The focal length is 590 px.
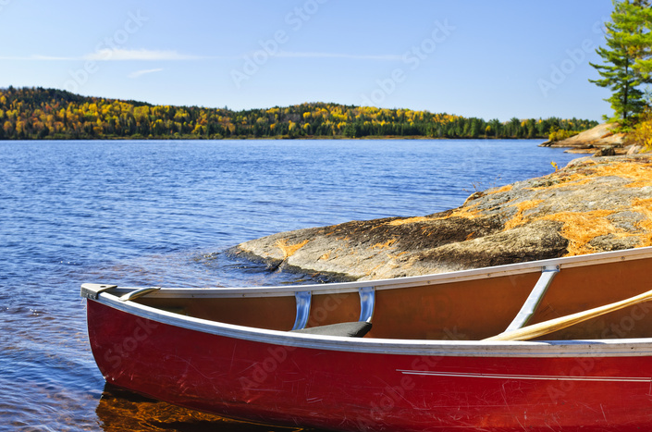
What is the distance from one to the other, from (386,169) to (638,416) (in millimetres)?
38820

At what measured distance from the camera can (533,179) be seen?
43.8 feet

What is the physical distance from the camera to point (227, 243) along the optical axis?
13726 millimetres

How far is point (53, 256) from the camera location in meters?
12.7

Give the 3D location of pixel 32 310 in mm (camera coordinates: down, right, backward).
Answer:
(1382, -4288, -8700)

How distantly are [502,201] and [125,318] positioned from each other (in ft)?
27.2

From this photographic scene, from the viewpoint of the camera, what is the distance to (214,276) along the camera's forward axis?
35.0 ft

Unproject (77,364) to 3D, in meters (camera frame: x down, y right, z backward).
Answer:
(1.63, -2.73, -6.51)

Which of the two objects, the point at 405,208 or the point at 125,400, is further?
the point at 405,208

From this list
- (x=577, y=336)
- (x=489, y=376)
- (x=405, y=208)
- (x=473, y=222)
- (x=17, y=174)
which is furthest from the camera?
(x=17, y=174)

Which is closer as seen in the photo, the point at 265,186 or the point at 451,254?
the point at 451,254

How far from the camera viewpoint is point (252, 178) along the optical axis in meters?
34.9

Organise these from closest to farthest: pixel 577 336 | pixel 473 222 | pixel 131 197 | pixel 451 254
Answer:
pixel 577 336, pixel 451 254, pixel 473 222, pixel 131 197

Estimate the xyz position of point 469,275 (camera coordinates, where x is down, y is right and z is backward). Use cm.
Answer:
(53, 127, -520)

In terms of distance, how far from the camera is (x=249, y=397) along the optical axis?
15.3ft

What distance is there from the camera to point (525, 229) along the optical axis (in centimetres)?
893

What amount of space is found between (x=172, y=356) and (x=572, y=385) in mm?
3122

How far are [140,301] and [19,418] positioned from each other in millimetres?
1421

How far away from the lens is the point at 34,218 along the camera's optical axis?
1865 cm

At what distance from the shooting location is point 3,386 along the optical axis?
595 cm

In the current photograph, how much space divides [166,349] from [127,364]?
660mm

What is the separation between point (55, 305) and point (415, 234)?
19.0 ft

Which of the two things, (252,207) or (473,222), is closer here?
(473,222)
